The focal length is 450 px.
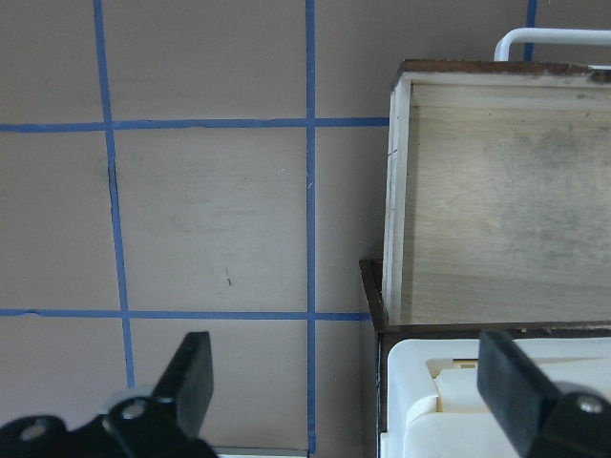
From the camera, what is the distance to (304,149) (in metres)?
0.522

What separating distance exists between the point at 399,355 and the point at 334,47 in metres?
0.345

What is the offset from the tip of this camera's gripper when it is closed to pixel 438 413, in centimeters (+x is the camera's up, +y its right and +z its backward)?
(-7.1, 6.3, -10.4)

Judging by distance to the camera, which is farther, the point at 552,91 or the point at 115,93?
the point at 115,93

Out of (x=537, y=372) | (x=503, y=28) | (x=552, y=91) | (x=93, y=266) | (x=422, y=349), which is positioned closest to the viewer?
(x=537, y=372)

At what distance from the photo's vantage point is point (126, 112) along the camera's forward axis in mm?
523

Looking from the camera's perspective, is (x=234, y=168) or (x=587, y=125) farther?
(x=234, y=168)

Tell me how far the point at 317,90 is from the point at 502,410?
44.0cm

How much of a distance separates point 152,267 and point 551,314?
0.446 meters

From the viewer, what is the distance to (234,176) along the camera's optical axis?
0.531 m

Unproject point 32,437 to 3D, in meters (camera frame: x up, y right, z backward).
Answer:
(-0.042, -0.056, -0.089)

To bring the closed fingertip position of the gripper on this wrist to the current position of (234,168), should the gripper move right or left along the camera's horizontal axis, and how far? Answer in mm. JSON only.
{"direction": "left", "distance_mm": 105}

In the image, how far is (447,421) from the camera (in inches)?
10.16

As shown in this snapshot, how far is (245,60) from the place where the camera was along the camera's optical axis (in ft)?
1.660

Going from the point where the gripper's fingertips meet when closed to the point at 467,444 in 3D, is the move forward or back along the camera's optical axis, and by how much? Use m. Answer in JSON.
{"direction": "forward", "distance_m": 0.085}

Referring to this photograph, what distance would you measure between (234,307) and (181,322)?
7.1 centimetres

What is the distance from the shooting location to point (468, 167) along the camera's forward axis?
403mm

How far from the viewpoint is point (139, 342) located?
578mm

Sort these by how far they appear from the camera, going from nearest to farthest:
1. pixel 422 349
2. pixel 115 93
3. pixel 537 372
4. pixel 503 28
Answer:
pixel 537 372
pixel 422 349
pixel 503 28
pixel 115 93

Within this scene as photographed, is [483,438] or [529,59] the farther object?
[529,59]

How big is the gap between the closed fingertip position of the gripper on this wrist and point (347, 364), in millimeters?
432

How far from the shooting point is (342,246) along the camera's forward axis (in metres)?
0.540

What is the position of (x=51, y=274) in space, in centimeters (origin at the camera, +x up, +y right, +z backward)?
(-5.9, -33.3, -56.7)

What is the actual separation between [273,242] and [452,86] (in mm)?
279

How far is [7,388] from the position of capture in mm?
601

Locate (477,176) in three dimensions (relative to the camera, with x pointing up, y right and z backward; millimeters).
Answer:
(47, 149, -403)

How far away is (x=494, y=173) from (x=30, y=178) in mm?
529
